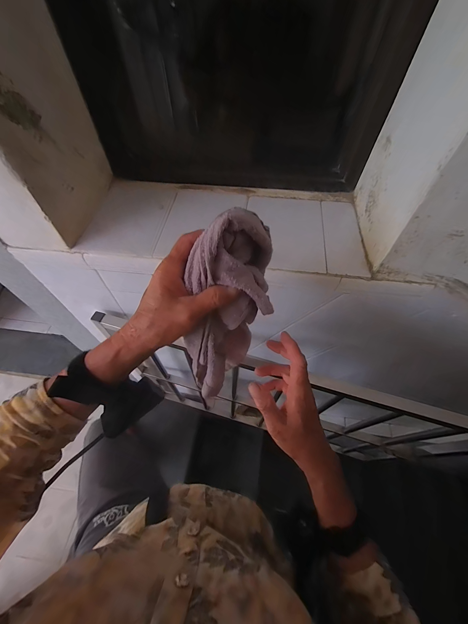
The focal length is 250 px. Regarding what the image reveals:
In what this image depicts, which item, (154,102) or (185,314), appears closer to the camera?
(185,314)

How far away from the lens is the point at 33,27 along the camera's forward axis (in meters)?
0.35

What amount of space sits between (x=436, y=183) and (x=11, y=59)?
551 mm

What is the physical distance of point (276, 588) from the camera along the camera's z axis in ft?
0.71

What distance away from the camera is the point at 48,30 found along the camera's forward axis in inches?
14.70

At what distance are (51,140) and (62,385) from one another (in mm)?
389

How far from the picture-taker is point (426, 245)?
363mm

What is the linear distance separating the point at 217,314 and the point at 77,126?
1.469 feet

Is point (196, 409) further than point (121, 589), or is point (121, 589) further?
point (196, 409)

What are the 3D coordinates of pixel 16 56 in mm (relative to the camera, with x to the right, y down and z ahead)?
(-284, -334, 332)

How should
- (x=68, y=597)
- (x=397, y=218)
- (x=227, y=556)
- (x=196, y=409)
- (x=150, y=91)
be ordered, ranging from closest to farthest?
(x=68, y=597) → (x=227, y=556) → (x=397, y=218) → (x=196, y=409) → (x=150, y=91)

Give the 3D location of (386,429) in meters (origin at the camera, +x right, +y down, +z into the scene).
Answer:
(0.688, 0.532, 1.146)

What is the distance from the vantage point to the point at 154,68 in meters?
1.60

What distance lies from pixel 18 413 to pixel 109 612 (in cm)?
17.7

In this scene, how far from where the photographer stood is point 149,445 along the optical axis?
1115mm

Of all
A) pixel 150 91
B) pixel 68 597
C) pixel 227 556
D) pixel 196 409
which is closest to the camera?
pixel 68 597

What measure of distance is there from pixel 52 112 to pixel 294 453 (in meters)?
0.60

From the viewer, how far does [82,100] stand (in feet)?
1.47

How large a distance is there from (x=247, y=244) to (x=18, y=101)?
0.37 metres

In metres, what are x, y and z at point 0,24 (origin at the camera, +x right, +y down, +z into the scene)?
(-0.286, -0.352, 0.311)

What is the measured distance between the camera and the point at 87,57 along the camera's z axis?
0.46m

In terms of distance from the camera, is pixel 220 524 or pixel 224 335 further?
pixel 220 524

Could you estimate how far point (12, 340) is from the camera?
53.72 inches
